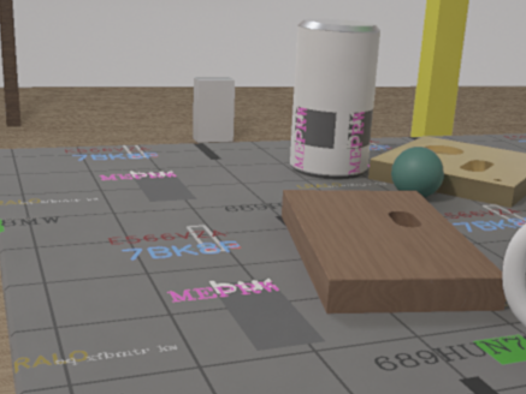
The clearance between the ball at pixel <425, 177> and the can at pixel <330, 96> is 4.1 centimetres.
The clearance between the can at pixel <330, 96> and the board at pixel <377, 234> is 9.1 centimetres.
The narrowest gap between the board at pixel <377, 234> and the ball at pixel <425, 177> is 2.9 centimetres.
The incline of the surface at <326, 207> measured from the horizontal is 0 degrees.
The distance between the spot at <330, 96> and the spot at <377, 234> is 19.1 centimetres.
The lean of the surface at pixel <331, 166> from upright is 0 degrees.
